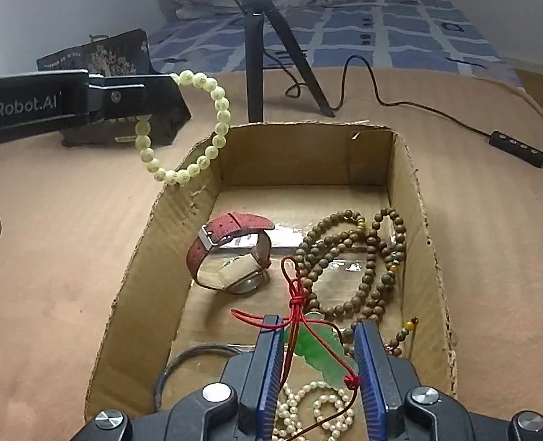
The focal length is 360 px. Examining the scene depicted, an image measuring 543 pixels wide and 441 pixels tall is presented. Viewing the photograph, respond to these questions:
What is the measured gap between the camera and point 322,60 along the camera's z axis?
1.944ft

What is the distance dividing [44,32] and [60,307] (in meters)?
0.729

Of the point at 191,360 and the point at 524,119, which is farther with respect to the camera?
the point at 524,119

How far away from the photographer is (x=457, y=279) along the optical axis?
233 mm

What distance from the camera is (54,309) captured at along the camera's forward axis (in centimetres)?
26.8

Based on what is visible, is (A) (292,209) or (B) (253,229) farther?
(A) (292,209)

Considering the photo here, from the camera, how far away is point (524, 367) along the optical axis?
17.4 centimetres

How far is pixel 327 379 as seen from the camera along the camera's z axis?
18.9 cm

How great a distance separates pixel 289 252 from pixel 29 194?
1.265 ft

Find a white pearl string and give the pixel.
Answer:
(312, 416)

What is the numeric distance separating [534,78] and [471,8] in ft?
1.414

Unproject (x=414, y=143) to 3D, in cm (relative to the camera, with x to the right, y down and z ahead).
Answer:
(15.4, -8.6, 35.9)

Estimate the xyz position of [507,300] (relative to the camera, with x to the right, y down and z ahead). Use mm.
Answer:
(170, 57, 212)

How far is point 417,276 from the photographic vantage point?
0.640 ft

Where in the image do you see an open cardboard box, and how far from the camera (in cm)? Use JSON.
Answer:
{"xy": [414, 201], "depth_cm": 21.7}

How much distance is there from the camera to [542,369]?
0.169 m

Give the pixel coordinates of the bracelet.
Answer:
[195, 154]

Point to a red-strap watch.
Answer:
(230, 250)

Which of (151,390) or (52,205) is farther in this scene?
(52,205)

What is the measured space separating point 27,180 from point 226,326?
1.365 feet

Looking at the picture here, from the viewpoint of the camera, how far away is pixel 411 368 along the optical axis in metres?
0.086
